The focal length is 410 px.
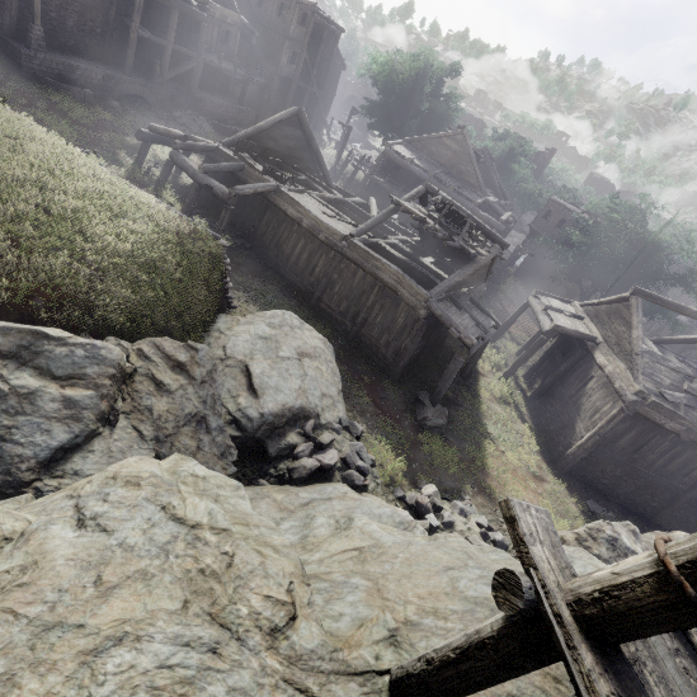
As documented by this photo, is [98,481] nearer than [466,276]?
Yes

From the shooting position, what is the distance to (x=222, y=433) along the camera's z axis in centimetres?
919

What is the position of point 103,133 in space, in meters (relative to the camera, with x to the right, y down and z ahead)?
(-13.04, -11.45, 21.10)

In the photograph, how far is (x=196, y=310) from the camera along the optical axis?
1200 centimetres

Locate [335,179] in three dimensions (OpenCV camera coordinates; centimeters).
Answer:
(-112, -1468, 3469)

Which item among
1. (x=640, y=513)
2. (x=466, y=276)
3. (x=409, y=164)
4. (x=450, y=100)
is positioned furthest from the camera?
(x=450, y=100)

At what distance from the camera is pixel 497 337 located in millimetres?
26084

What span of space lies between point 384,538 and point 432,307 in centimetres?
1025

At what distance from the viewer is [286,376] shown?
12.3 meters

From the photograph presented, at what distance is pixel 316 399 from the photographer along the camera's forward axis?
12.5 meters

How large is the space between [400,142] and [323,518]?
33.1m

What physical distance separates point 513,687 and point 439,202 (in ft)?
58.9

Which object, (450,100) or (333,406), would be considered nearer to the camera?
(333,406)

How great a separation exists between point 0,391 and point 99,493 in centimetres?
329

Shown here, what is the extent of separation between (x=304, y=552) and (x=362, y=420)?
761 cm

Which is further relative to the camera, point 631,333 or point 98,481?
point 631,333

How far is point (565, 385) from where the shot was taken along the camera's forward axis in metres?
20.7

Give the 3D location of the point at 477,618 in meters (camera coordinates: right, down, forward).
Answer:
(1.82, 3.79, 5.86)

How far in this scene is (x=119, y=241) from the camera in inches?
385

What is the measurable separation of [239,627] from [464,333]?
12.9 meters

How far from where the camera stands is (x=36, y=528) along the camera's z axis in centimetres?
453

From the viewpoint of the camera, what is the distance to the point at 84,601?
13.1 feet

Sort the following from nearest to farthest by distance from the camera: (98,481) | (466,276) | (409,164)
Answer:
(98,481)
(466,276)
(409,164)
